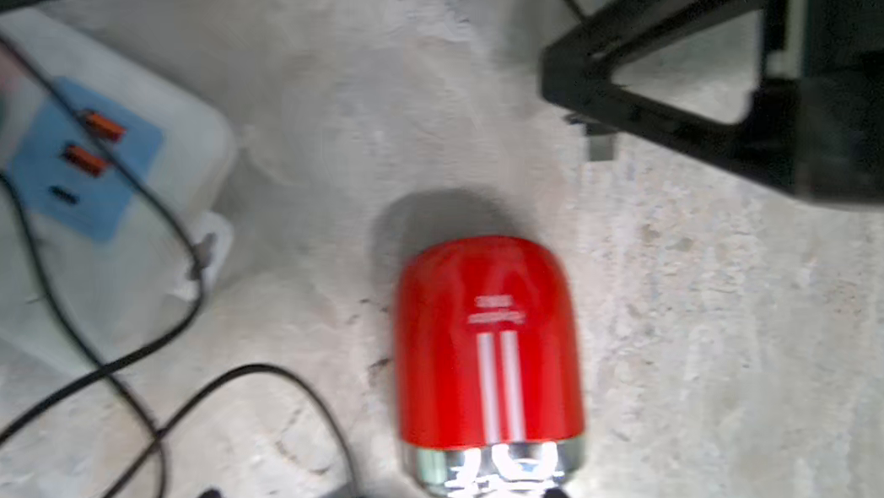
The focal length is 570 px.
Q: To swap the strip near (185, 163) and the red shaver near (493, 357), which way should someone at the camera slide the red shaver near (493, 357), right or left?
A: left
Q: If paper is unrolled rightward across the image from beyond both, which of the red shaver near (493, 357) or the strip near (185, 163) vanishes under it first?
A: the strip
